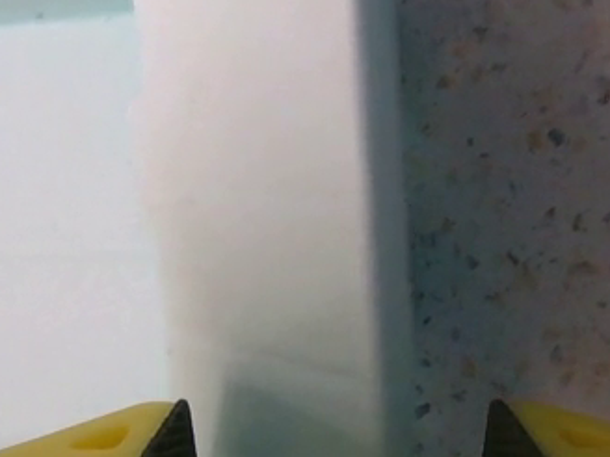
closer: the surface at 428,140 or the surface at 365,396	the surface at 365,396
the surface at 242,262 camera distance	91 millimeters
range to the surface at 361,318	82 millimeters
